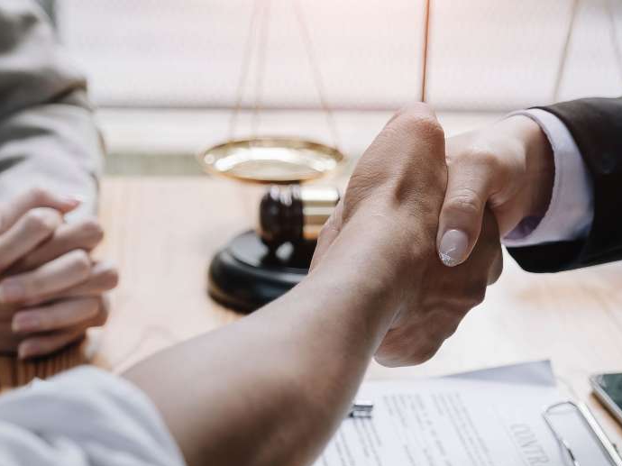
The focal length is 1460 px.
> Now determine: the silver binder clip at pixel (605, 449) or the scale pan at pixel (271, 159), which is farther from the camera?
the scale pan
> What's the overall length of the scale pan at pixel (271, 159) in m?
~0.117 metres
